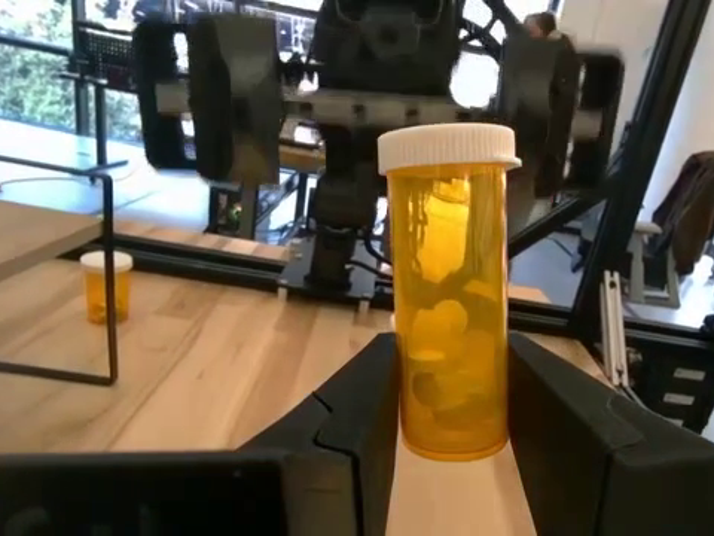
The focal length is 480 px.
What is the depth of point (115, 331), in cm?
39.3
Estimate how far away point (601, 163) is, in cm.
19.7
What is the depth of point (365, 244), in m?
0.667
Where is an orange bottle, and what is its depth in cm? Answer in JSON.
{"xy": [448, 291], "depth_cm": 9.1}
